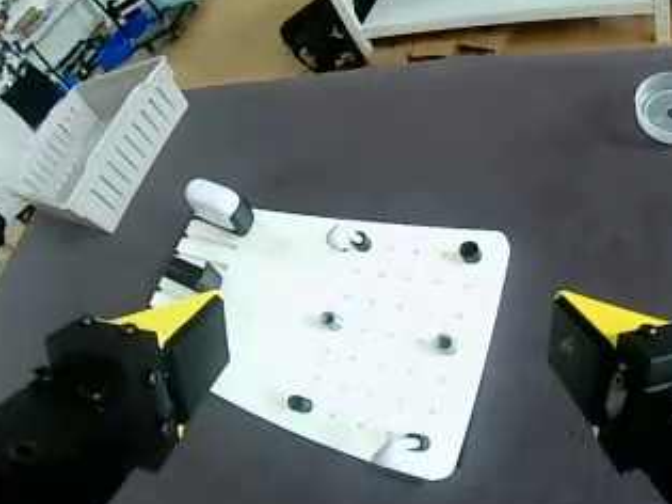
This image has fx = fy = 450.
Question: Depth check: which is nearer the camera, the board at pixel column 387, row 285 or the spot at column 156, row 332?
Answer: Going with the spot at column 156, row 332.

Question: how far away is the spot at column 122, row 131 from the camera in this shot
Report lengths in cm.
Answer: Looks like 50.4 cm.

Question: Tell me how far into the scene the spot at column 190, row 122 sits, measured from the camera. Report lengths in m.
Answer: 0.558 m from the camera.

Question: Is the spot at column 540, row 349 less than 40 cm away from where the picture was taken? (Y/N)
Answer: Y.

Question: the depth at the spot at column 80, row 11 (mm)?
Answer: Somewhere near 3456 mm.

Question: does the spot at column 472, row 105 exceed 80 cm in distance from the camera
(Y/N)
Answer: N.

